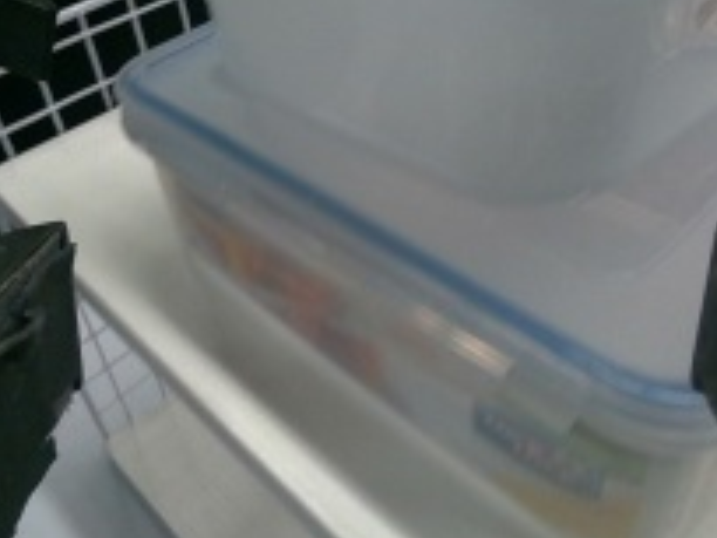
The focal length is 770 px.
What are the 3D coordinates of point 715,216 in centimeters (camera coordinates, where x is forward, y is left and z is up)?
(16.0, -7.3, 1.1)

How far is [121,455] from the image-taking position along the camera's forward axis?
0.435m

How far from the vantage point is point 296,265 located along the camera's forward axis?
0.195m

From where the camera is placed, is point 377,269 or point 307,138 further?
point 307,138

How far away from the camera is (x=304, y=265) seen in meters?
0.191

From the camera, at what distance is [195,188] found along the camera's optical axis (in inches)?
8.20

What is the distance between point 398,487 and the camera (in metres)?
0.193

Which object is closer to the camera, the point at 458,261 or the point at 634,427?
the point at 634,427

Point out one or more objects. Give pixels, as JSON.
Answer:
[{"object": "clear box", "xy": [560, 325]}]

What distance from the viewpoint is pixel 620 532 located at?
0.526 ft

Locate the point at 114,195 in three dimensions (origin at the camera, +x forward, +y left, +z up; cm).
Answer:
(29.6, 9.7, 2.9)

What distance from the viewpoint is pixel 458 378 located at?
6.50 inches

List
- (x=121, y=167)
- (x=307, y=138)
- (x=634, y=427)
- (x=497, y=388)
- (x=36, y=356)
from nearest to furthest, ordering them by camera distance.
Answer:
(x=36, y=356), (x=634, y=427), (x=497, y=388), (x=307, y=138), (x=121, y=167)

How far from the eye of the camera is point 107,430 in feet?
1.522

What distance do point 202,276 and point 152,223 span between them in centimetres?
4.2

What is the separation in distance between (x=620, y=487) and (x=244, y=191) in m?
0.105

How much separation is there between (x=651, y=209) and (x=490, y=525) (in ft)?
0.267

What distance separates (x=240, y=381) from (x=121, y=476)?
257 millimetres
